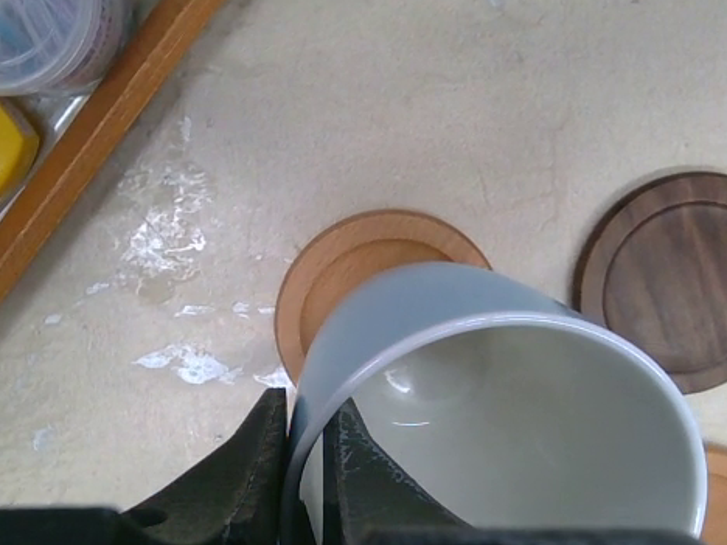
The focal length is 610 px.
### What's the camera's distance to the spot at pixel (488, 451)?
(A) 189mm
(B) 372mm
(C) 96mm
(A)

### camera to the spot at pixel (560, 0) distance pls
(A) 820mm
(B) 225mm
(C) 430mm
(B)

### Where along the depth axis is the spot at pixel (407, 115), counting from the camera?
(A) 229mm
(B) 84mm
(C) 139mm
(A)

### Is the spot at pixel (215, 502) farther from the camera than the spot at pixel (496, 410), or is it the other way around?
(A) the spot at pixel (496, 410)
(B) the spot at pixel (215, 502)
(A)

